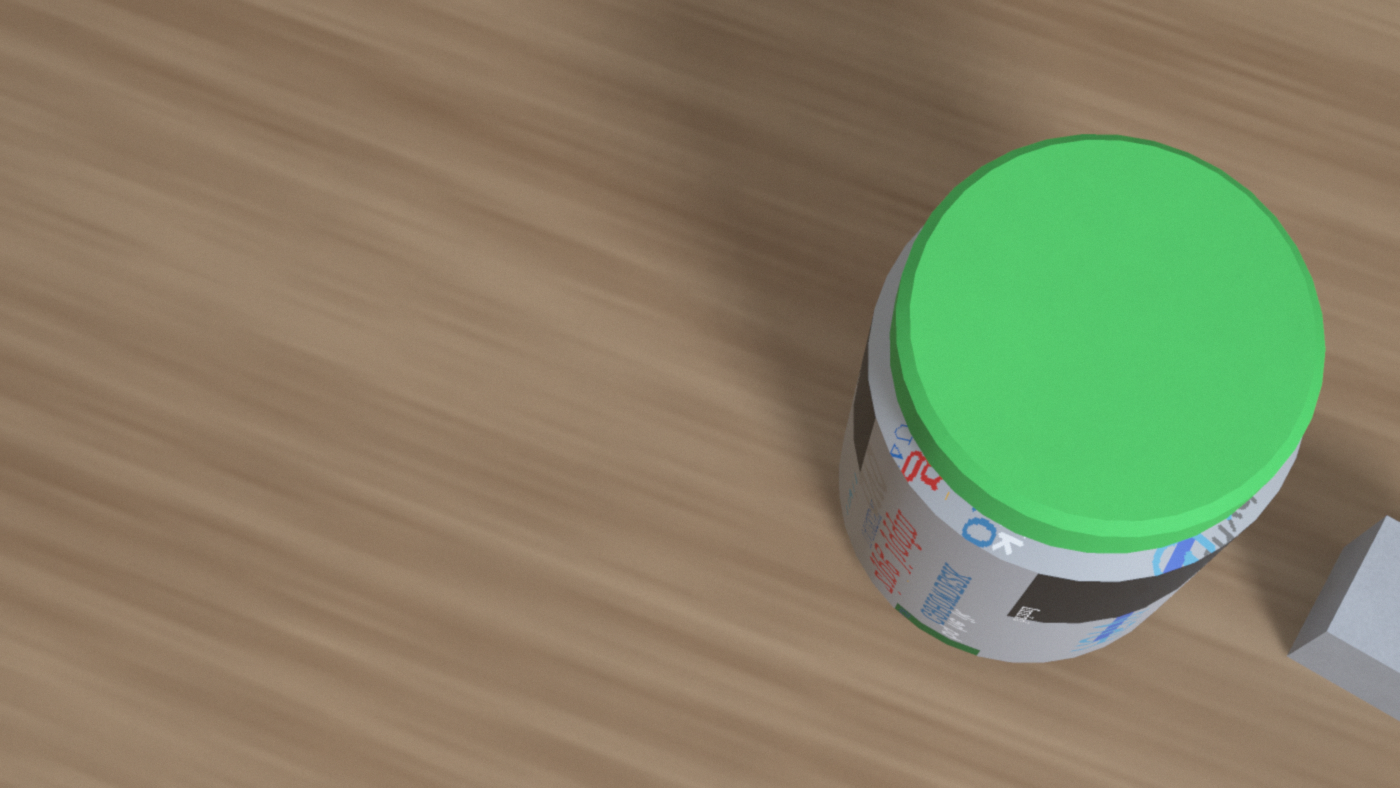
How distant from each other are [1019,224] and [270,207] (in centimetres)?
18.1

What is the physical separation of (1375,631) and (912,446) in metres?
0.109

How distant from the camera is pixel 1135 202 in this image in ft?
1.009

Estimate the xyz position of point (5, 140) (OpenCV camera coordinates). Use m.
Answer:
(-0.151, -0.055, 0.421)

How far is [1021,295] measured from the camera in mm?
303

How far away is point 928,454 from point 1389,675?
11.8 centimetres

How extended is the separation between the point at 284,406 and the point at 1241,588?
19.9 centimetres

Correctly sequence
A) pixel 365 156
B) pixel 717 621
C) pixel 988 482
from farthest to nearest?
pixel 365 156 > pixel 717 621 > pixel 988 482

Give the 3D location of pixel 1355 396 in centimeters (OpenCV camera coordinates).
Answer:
(13.6, 0.1, 40.3)

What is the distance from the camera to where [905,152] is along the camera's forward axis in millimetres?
420

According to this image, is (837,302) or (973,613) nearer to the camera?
(973,613)

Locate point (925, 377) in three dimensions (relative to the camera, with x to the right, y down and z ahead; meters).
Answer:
(0.035, -0.003, 0.299)

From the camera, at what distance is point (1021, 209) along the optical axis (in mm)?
307

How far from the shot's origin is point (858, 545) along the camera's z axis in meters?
0.379

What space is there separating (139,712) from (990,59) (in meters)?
0.226

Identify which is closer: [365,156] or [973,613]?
[973,613]

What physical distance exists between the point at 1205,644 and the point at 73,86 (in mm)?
269

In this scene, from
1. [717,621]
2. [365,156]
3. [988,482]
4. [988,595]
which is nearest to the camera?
[988,482]

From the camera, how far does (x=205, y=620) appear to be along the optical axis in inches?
15.30

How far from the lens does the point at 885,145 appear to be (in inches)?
16.55

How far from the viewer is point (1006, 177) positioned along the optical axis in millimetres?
309

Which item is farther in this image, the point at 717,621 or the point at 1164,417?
the point at 717,621

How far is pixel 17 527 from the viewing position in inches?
15.54
